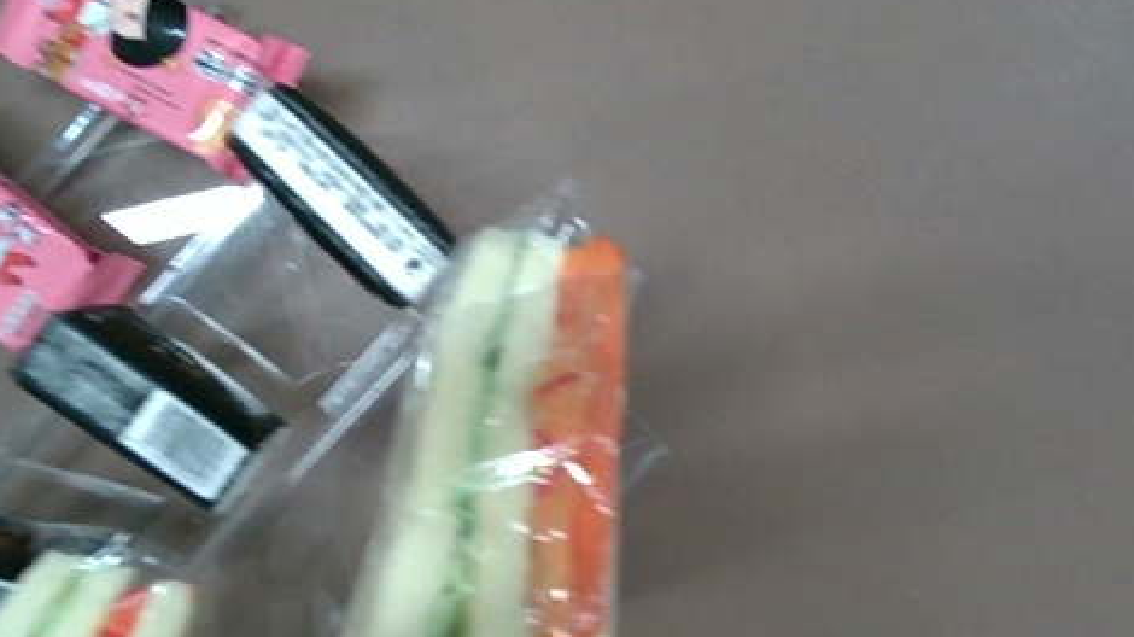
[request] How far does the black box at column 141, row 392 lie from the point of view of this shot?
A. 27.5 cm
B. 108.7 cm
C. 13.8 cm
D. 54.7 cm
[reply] A
